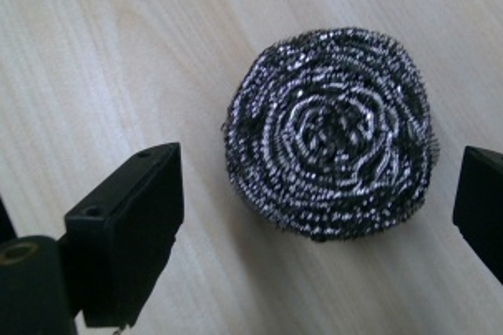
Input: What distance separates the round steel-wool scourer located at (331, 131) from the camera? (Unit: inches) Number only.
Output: 3.6
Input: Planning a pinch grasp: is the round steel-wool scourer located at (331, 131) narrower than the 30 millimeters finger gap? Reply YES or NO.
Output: NO
